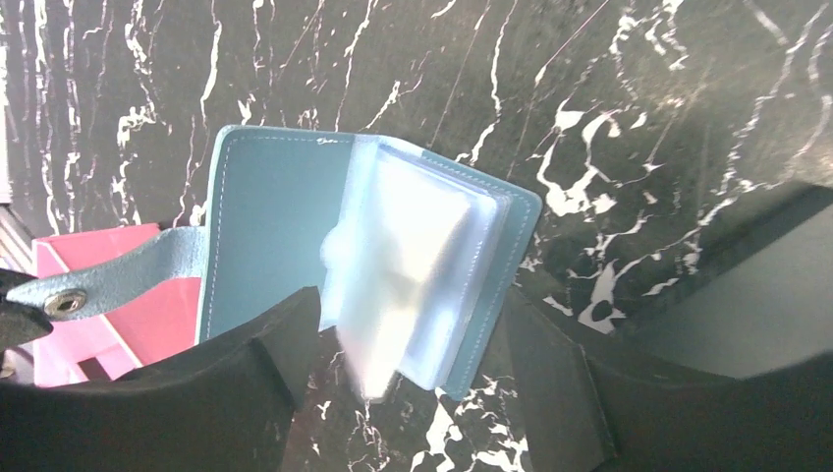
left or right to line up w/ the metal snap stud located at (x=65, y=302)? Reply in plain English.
Looks like left.
